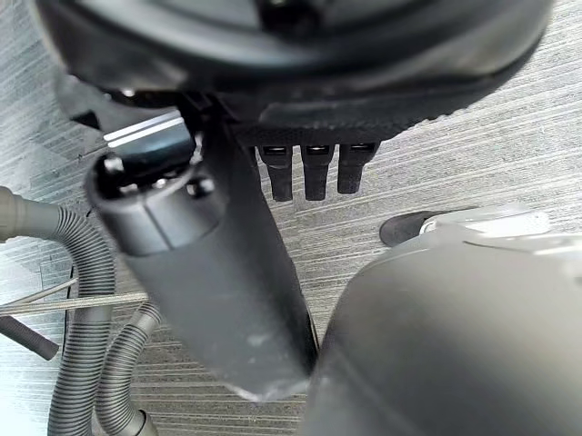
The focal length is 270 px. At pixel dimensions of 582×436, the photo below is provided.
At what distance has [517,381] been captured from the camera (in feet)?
0.269

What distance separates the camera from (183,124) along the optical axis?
0.170 ft

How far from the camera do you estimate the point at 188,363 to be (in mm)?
732

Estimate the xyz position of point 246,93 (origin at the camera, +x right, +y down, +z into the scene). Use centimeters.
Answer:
(-0.8, -2.2, 4.8)

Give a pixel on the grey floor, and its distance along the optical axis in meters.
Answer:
(509,173), 0.522 meters

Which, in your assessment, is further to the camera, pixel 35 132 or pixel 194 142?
pixel 35 132

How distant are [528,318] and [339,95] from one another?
113 mm

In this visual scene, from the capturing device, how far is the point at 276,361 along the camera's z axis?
0.267 feet

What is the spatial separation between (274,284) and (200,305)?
0.061 feet

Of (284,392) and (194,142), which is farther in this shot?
(284,392)

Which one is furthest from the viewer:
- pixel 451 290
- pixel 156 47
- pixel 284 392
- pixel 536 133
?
pixel 536 133

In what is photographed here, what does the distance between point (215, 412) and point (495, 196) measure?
32.60 inches

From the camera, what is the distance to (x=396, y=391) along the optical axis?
0.266ft

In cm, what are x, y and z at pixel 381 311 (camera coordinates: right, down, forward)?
(3.5, 3.7, 11.1)

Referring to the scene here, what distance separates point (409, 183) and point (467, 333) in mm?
528

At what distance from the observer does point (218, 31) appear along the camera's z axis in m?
0.039

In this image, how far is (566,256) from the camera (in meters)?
0.131

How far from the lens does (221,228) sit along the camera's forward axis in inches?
2.20
